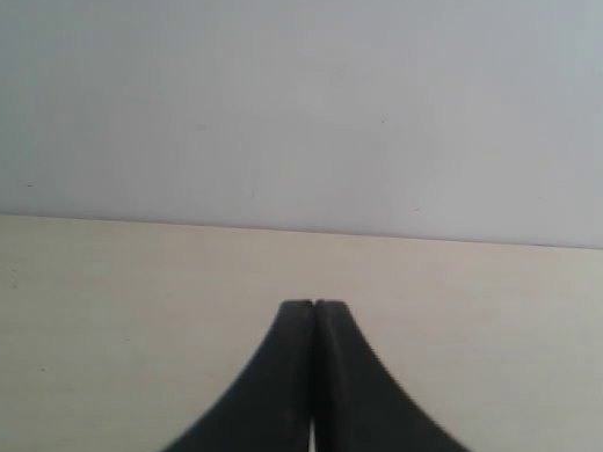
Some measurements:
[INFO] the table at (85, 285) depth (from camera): 56.0 centimeters
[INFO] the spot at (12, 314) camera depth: 50.1 centimeters
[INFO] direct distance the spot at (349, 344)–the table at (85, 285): 51.2 centimeters
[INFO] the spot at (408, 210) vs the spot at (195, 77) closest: the spot at (195, 77)
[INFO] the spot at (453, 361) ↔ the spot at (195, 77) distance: 41.0 centimeters
